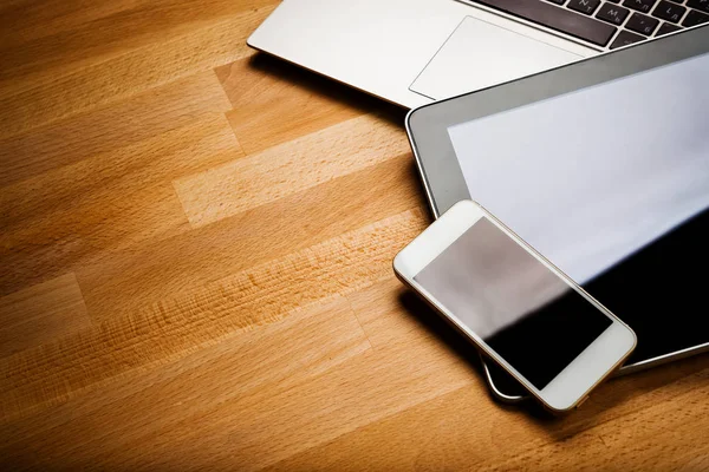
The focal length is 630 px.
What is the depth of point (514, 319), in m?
0.456
